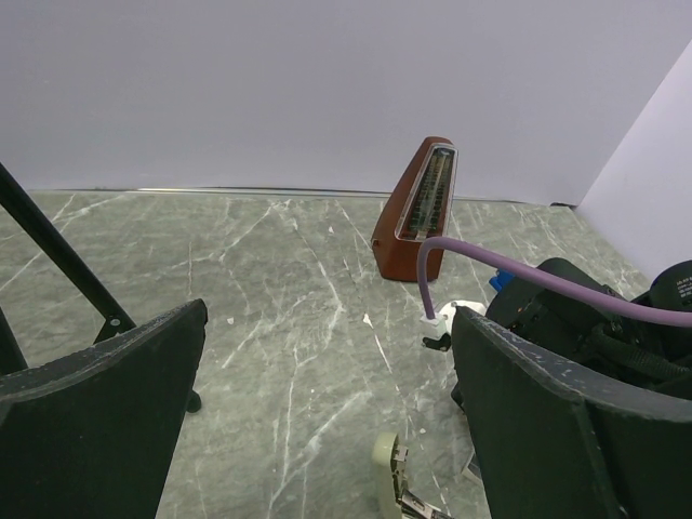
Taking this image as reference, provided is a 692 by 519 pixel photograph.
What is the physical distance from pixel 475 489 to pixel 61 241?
423 millimetres

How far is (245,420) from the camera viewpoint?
42.7 centimetres

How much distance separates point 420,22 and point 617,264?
589 mm

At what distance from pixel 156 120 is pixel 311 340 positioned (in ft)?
1.37

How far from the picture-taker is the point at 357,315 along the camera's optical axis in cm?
57.0

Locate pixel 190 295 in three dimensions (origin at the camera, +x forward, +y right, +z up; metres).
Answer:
(0.535, -0.195, -0.042)

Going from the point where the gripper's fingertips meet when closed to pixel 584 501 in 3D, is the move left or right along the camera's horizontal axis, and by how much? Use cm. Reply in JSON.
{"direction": "right", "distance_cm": 4.5}

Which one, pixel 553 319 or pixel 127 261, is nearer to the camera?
pixel 553 319

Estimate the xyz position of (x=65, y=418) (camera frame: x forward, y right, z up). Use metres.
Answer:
(0.076, -0.051, -0.029)

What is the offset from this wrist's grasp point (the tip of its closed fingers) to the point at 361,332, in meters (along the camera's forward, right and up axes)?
(0.400, 0.028, -0.073)

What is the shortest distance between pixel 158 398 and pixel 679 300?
29.3cm

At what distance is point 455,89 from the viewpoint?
28.79 inches

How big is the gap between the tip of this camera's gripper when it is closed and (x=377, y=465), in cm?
22.0

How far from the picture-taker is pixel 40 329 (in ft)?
1.49

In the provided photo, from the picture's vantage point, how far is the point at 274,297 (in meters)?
0.56

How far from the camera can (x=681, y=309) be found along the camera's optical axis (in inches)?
9.87

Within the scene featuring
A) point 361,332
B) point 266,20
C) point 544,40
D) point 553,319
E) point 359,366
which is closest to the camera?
point 553,319

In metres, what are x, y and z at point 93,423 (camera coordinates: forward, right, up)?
(0.085, -0.051, -0.033)

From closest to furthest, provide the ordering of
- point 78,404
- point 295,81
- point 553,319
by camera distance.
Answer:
point 78,404, point 553,319, point 295,81

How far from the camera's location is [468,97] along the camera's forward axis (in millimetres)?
748

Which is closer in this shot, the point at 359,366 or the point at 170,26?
the point at 359,366

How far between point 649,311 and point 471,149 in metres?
0.64

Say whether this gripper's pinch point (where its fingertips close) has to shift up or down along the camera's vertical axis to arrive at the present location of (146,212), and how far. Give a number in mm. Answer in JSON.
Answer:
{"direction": "up", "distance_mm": 93}

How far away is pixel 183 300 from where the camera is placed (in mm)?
526

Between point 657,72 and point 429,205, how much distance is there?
0.59m

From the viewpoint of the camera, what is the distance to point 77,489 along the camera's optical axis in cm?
8.0

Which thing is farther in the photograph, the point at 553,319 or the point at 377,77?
the point at 377,77
